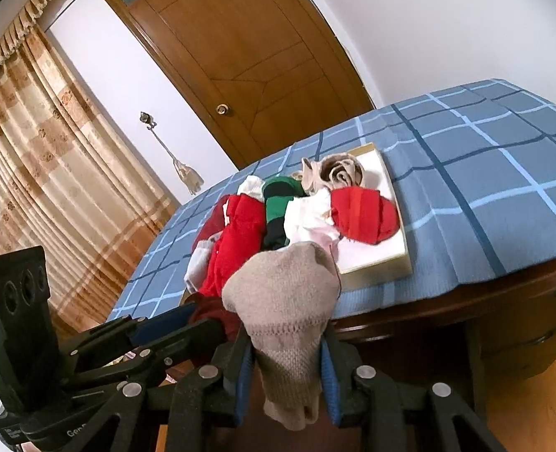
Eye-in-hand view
Prompt: If you stretched a string from point <429, 208> straight to point <221, 109>, how long would it be, in feet? Say it as you would aloud.
Response: Four feet

Prompt: Say how far point <93, 203> is from point <361, 196>. [feet] Say it as you would aloud.
Response: Five feet

Prompt: In terms of depth, which comes first from the camera: point <429, 208> or point <202, 107>?
Response: Point <429, 208>

Prompt: I wonder if point <389, 189> is further away from the camera than point <93, 203>.
Response: Nope

Prompt: camera to point <377, 91> distance pls
[feet] Say it as you would aloud.
Response: Four feet

Prompt: please estimate depth for point <221, 109>
[feet] Say it as you would aloud.
Response: Four feet

